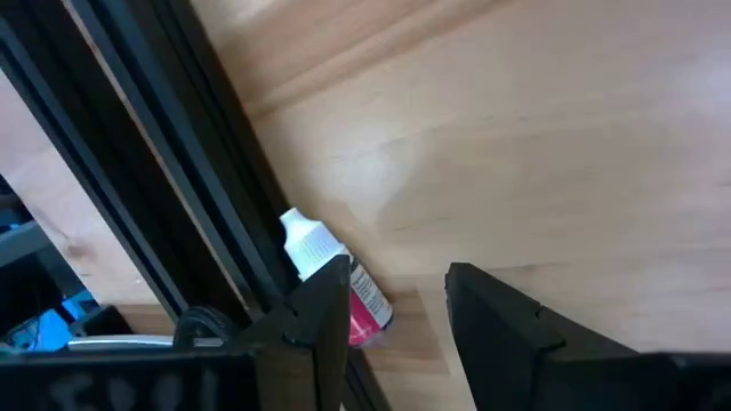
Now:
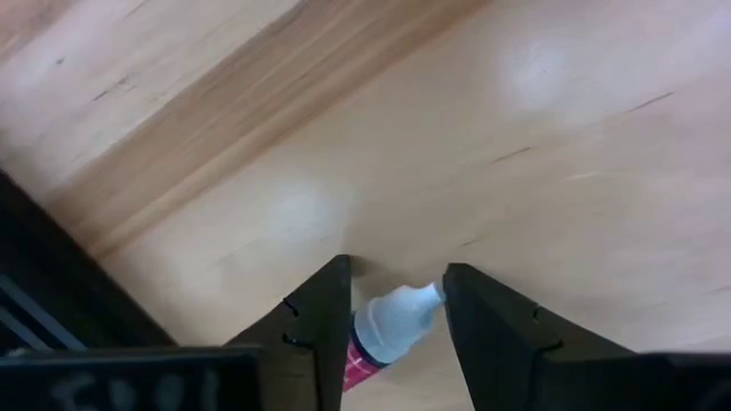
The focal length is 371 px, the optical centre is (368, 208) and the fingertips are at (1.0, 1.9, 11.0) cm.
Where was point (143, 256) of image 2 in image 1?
[298, 124]
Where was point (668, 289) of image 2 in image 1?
out of view
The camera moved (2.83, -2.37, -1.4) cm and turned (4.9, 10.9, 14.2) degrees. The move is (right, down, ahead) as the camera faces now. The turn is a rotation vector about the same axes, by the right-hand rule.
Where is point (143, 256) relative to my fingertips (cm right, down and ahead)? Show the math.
Match in image 1: (298, 124)
Lens distortion: small
Corrected for the turn = (298, 124) rotated by (-4.9, -10.9, -14.2) degrees = (208, 182)
Shift in y = 182 - 256 = -74 px
Pixels from centre = 182 - 208 = -26 px
Depth = (focal length × move down - pixels from centre × move ahead) / shift = (371 × (-2.37) - (-26) × (-1.4)) / (-74) = (-879.27 - 36.4) / (-74) = -915.67 / (-74) = 12.4 cm
Right of the camera = (x - centre x) × depth / focal length = (143 - 368) × 12.4 / 371 = -7.5 cm
Down from the camera = (y - centre y) × depth / focal length = (256 - 208) × 12.4 / 371 = 1.6 cm
From the fingertips = (right, down, depth) - fingertips = (-7.5, 1.6, 12.4) - (1.0, 1.9, 11.0) = (-8.5, -0.3, 1.4) cm
Between the fingers? no
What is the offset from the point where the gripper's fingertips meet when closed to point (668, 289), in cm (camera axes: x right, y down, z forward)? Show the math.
Match in image 1: out of view, so can't triangulate
Depth by eye ≈ 9.9 cm
Right of the camera = (x - centre x) × depth / focal length = (668 - 368) × 9.9 / 371 = 8.0 cm
Down from the camera = (y - centre y) × depth / focal length = (289 - 208) × 9.9 / 371 = 2.2 cm
From the fingertips = (right, down, depth) - fingertips = (8.0, 2.2, 9.9) - (1.0, 1.9, 11.0) = (7.0, 0.3, -1.1) cm
Between the fingers? no
